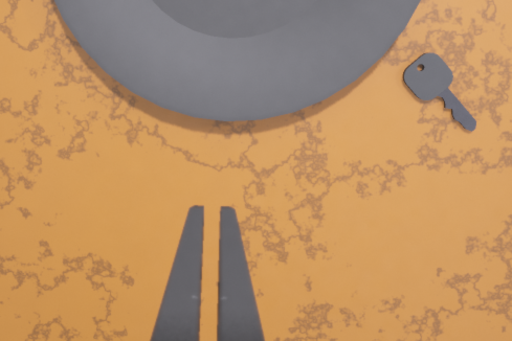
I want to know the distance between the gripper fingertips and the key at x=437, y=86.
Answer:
Approximately 234 millimeters
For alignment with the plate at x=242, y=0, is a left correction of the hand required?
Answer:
No
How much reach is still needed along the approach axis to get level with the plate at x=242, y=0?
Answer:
Approximately 196 millimeters
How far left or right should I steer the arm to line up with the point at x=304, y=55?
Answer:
47 millimeters right
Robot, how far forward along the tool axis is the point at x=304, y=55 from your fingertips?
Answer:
Approximately 170 millimeters
